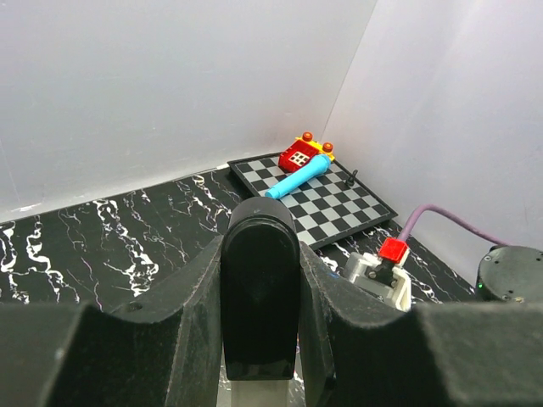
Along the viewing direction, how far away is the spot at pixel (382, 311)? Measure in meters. around 0.078m
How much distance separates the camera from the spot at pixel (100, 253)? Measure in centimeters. around 58.1cm
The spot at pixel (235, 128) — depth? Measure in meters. around 0.811m
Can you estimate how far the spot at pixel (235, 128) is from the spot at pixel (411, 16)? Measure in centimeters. around 46.8cm
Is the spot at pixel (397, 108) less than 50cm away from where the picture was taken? no
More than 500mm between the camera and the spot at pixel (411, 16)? yes
